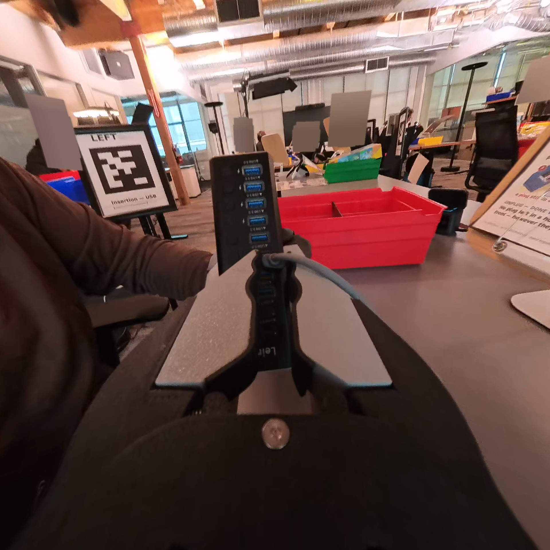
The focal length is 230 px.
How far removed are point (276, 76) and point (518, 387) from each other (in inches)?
71.88

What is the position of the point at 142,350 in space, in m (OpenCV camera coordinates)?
(-0.041, 0.024, 0.072)

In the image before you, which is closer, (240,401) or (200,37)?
(240,401)

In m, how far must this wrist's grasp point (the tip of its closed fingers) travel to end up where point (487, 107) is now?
6.347

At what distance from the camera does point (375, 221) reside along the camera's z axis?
14.54 inches

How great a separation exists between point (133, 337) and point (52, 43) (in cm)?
530.3

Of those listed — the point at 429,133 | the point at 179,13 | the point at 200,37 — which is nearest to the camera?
the point at 179,13

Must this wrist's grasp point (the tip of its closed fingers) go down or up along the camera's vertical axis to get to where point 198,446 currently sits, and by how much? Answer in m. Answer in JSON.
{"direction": "down", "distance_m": 0.049}

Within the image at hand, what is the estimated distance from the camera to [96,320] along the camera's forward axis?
0.484m

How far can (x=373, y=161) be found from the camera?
46.95 inches

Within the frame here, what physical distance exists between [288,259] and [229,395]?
0.075m

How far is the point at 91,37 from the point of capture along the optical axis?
375.7cm

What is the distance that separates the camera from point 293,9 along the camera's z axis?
3367mm

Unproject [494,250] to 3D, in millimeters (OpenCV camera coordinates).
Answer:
(244, -27, 257)

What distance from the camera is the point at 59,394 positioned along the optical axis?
280mm

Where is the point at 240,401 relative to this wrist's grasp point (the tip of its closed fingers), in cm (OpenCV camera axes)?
(-3.3, 13.9, 7.5)

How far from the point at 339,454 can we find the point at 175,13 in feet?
17.434

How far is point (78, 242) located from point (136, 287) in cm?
10.7

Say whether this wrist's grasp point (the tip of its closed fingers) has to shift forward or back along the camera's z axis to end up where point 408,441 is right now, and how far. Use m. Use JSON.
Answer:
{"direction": "back", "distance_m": 0.104}

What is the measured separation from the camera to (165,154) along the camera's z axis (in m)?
4.600

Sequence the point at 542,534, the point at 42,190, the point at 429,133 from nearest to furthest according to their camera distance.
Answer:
the point at 542,534 < the point at 42,190 < the point at 429,133

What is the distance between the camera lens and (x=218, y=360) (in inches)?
2.74

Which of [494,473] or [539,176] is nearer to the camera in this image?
[494,473]

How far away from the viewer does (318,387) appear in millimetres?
70

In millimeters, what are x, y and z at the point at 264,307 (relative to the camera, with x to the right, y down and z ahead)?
(-7, 22, 156)

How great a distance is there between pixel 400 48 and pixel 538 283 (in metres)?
7.125

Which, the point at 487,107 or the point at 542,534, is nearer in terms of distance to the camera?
the point at 542,534
